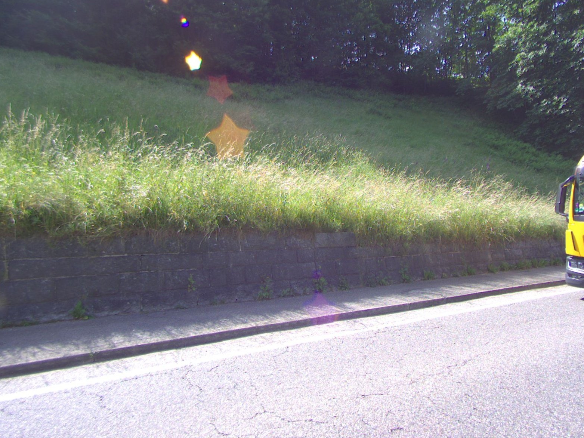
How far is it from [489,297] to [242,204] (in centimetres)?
524

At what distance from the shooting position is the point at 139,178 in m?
6.41

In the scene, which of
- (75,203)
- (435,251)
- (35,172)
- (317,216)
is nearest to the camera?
(75,203)

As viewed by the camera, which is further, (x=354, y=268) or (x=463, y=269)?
(x=463, y=269)

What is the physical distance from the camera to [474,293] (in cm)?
767

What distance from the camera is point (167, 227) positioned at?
20.3ft

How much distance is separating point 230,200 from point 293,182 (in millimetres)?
2083

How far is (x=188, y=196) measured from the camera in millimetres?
6706

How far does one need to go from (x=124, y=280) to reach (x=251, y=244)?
2263 mm

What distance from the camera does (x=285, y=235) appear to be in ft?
24.2

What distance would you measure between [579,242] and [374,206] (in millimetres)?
4161

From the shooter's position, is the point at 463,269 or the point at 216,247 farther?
the point at 463,269

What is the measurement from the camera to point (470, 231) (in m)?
10.3

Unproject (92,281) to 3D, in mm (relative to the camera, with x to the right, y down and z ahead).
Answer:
(-2963, 892, 5452)

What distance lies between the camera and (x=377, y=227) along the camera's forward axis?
28.8 feet

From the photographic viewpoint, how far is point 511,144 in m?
33.0

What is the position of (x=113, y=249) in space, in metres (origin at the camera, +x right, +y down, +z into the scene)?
(-2.77, 0.45, 5.70)

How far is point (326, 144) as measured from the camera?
16863 mm

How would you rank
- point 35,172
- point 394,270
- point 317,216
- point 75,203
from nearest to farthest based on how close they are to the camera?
point 75,203 < point 35,172 < point 317,216 < point 394,270

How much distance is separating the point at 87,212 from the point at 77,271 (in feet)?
2.79

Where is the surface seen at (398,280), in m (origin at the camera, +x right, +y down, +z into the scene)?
(2.45, 1.36, 8.48)

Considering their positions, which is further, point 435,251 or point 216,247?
point 435,251

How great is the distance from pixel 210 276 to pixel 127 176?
99.0 inches
